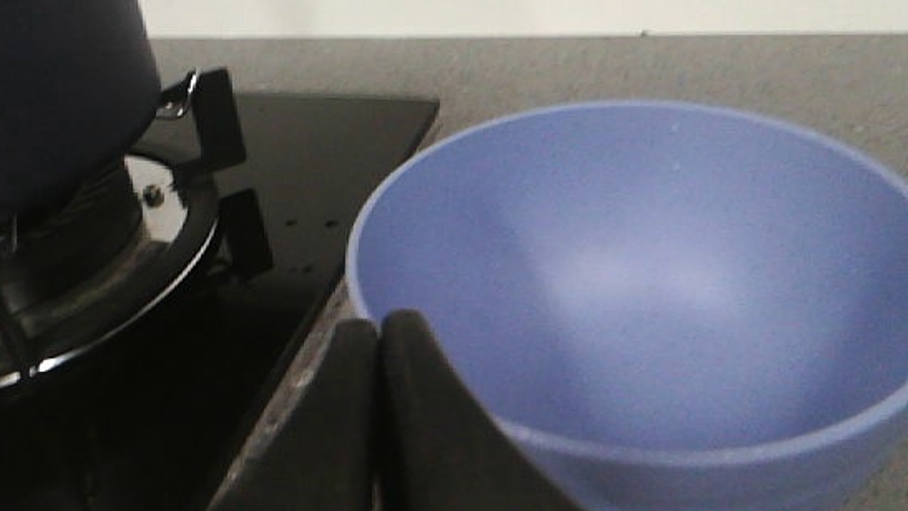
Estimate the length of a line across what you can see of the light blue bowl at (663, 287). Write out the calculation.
Actual size ~ 14.6 cm
Edge pixels: (494, 122), (877, 465)
Size in pixels = sqrt((877 - 494)**2 + (465 - 122)**2) = 514 px
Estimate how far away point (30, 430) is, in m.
0.275
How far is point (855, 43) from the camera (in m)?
0.461
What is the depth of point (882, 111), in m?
0.392
